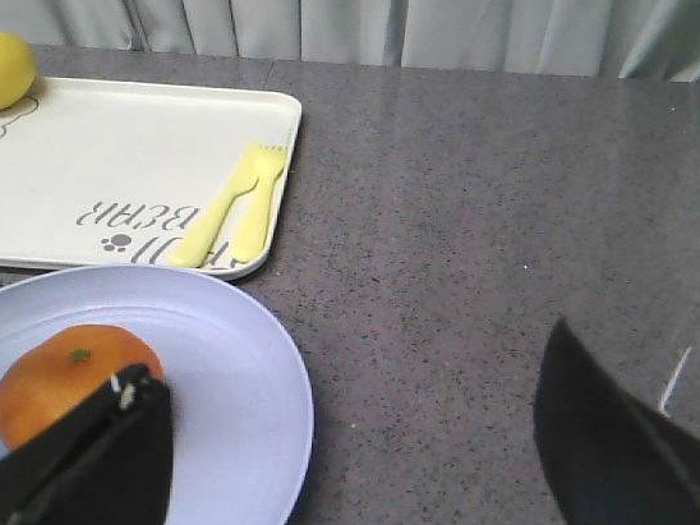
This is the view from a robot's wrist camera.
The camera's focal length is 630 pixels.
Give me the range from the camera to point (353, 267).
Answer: 0.434 m
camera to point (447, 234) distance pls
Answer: 0.467 m
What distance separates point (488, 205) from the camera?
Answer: 0.498 m
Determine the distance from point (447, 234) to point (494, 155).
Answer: 0.129 m
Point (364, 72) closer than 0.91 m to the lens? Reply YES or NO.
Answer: YES
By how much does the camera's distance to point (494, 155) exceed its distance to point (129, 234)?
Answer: 0.111 m
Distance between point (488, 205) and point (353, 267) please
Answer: 0.134 m
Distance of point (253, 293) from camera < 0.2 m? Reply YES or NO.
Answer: NO
